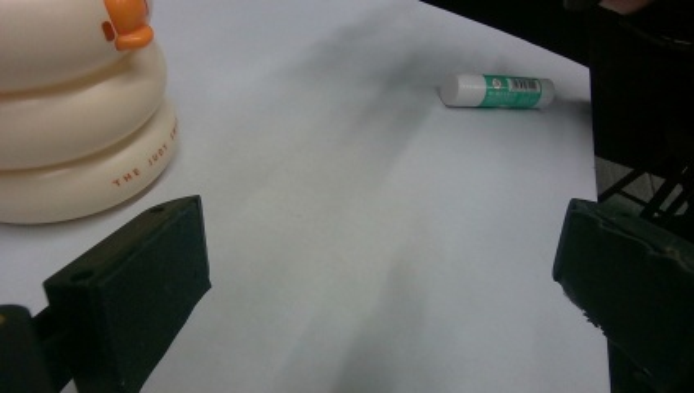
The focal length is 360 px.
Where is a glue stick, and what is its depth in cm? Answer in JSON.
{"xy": [495, 90], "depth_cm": 28.1}
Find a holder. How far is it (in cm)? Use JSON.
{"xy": [72, 123], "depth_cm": 12.6}
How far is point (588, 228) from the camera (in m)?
0.075
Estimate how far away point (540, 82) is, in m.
0.298
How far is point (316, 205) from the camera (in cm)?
19.5
